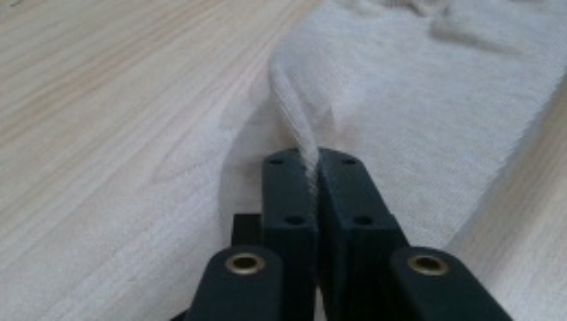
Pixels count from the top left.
How far away does point (79, 94) sit from the point where this was shot?
Answer: 173 mm.
How much distance lies between the sock located at (441, 64) and point (51, 215), point to point?
Answer: 135 mm.
Along the camera's depth axis, how much farther is point (88, 38) than point (51, 215)?
Answer: 40 mm.
Need to know the nearer one: the sock located at (441, 64) or point (49, 38).
Answer: The sock located at (441, 64).
Point (203, 317) — depth?
Answer: 60 mm.
Which one is less deep in the scene, point (323, 75) or point (273, 5)?
Answer: Point (323, 75).
what's the real distance point (203, 317) to point (323, 75)
Answer: 107 mm.
